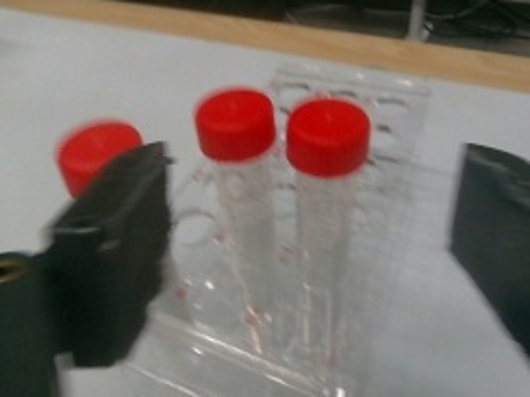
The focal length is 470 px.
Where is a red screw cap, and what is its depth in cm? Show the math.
Position in the image: (101, 139)
Edges: (60, 175), (124, 123)
Size in pixels = √((124 − 60)² + (175 − 123)²) = 82 px
Physical size ≈ 2.0 cm
Distance from the camera = focal length × physical size / size in pixels = 470 × 2.0 / 82 = 11.5 cm
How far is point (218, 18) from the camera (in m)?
0.534
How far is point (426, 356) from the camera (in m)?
0.195
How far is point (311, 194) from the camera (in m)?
0.121
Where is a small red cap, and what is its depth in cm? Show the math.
Position in the image: (326, 124)
Edges: (287, 137), (368, 137)
Size in pixels = 368 − 287 = 81 px
Physical size ≈ 1.9 cm
Distance from the camera = focal length × physical size / size in pixels = 470 × 1.9 / 81 = 11.0 cm
